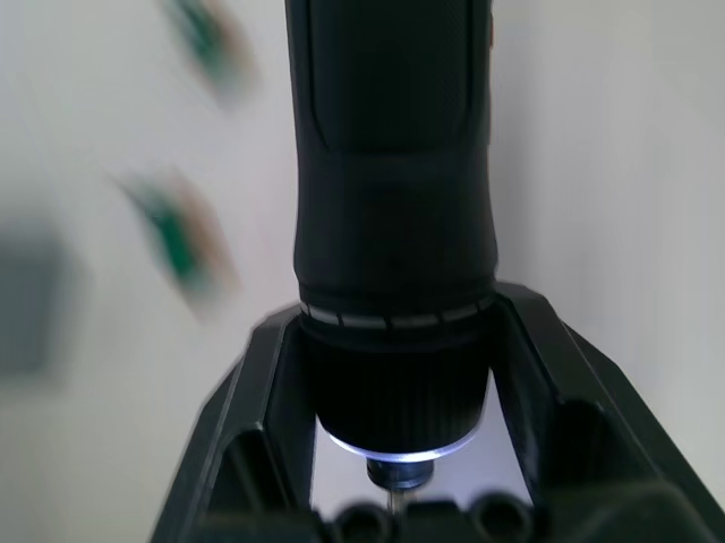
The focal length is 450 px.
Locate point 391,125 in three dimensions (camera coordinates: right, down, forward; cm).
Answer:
(0.4, -2.1, 6.5)

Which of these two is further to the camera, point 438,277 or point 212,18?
point 212,18

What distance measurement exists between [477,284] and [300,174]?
0.035 metres

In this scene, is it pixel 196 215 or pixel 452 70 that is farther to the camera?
pixel 196 215

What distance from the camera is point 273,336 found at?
7.7cm

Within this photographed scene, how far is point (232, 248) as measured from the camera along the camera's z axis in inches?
7.19

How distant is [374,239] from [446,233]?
1.1 cm

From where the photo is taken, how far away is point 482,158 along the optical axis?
7.0 cm

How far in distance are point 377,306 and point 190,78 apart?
182mm

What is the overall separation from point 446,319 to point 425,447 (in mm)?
27

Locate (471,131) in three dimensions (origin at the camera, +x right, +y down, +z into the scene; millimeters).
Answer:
(17, -21, 67)

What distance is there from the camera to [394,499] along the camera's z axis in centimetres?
8.9

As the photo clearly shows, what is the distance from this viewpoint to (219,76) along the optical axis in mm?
198

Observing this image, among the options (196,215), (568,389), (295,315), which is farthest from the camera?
(196,215)

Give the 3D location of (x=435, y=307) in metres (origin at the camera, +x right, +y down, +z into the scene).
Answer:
(0.012, 0.006, 0.071)

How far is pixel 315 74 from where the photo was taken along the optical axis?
0.067 meters

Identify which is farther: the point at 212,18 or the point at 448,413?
the point at 212,18

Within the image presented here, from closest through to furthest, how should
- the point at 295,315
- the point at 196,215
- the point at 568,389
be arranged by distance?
the point at 568,389, the point at 295,315, the point at 196,215

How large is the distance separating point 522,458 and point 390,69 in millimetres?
65

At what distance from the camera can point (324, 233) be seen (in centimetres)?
7.2

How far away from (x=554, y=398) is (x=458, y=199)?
3.2 cm

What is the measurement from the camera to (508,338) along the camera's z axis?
0.249 ft

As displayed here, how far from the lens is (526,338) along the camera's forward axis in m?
0.070
